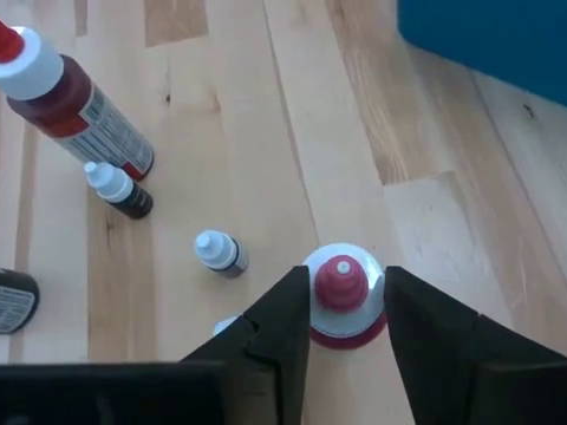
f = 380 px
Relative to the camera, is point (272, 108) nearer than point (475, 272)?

no

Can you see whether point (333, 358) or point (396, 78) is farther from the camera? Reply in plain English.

Between point (333, 358) and point (396, 78), the more distant from the lens is point (396, 78).

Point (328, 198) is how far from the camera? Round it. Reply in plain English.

The camera sees point (328, 198) at a depth of 22 centimetres.

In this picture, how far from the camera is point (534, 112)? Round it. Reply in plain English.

Point (534, 112) lies at roughly 23 centimetres from the camera.

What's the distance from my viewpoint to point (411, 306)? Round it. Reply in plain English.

The camera is separated from point (411, 306) by 8 centimetres.

